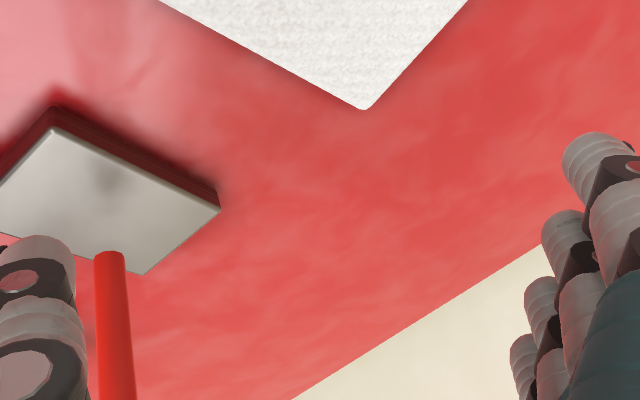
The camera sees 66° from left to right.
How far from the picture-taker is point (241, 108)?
0.249 m

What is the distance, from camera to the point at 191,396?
0.491 metres

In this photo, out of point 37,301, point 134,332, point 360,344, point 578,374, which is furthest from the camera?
point 360,344

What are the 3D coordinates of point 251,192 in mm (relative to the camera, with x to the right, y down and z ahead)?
(-42, -5, 297)

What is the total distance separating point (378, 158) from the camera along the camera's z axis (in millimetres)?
312

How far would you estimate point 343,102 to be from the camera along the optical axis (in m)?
0.268

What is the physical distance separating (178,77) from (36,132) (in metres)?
0.064

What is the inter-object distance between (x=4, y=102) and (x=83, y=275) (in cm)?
13.2

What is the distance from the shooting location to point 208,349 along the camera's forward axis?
0.429m

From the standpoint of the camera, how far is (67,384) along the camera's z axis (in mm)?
90

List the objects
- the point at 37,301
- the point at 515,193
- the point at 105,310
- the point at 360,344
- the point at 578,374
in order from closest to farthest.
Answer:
the point at 578,374 < the point at 37,301 < the point at 105,310 < the point at 515,193 < the point at 360,344

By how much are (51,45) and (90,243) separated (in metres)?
0.107

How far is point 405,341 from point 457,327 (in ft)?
0.269

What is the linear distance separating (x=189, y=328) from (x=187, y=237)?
0.140 m

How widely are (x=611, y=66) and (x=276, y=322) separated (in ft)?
1.053

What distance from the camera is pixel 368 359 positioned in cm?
75.2

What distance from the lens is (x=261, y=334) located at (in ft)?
1.444

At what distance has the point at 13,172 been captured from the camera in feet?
0.697

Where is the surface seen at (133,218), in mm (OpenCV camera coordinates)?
(-97, 10, 256)

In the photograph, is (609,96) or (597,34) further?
(609,96)

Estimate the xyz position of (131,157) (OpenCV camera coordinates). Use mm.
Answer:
(-90, -20, 235)

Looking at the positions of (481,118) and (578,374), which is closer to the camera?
(578,374)

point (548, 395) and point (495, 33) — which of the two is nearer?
point (548, 395)
